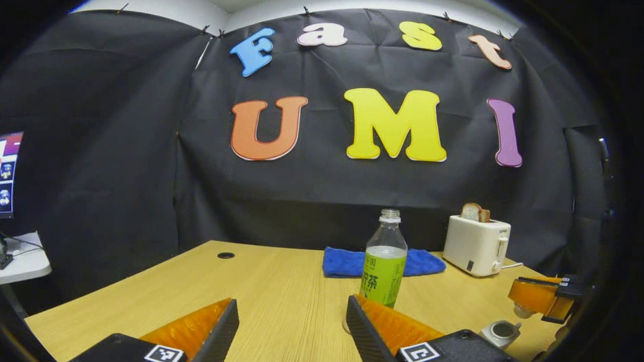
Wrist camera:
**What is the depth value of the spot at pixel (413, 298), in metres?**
It's about 0.336 m away.

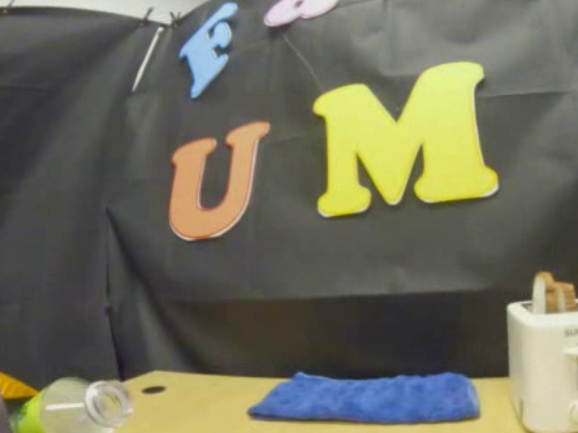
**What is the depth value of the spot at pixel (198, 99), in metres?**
It's about 1.185 m away.

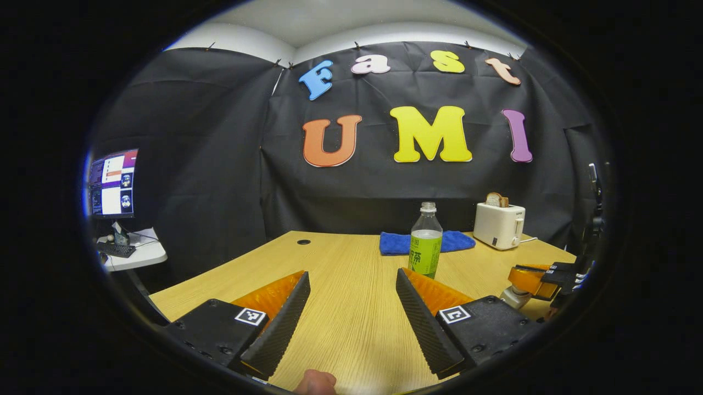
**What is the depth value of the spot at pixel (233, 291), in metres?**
It's about 0.256 m away.

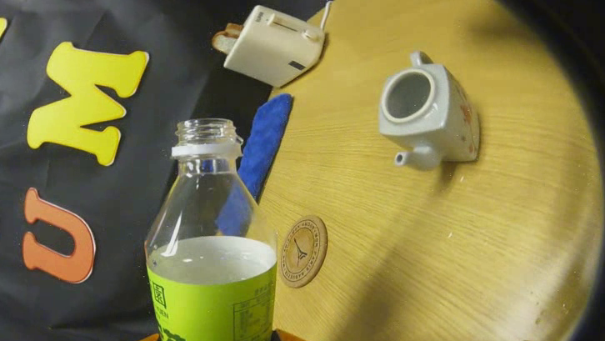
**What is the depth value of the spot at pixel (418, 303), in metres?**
It's about 0.163 m away.

